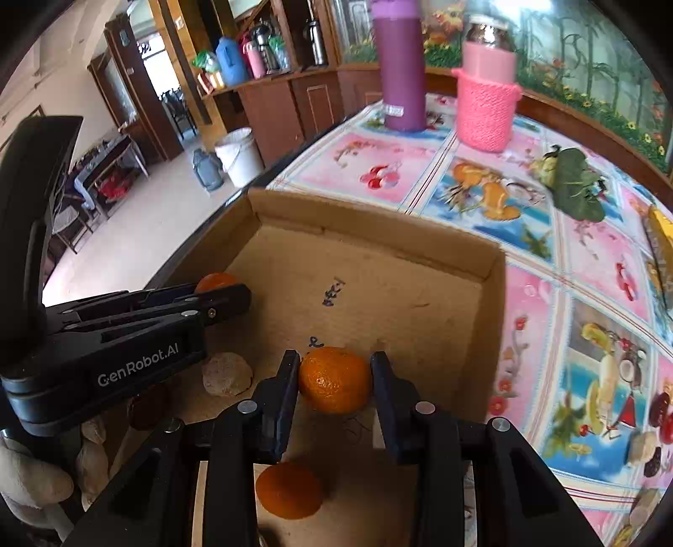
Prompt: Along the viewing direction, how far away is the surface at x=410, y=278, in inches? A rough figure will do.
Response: 7 in.

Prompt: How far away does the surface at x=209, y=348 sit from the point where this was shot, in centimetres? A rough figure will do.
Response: 16 cm.

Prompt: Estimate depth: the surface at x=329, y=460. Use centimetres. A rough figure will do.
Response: 11 cm.

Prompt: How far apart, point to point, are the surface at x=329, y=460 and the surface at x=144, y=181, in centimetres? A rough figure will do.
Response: 377 cm.

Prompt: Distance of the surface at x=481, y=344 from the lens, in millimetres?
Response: 119 mm.

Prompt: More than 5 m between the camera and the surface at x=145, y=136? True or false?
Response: False.

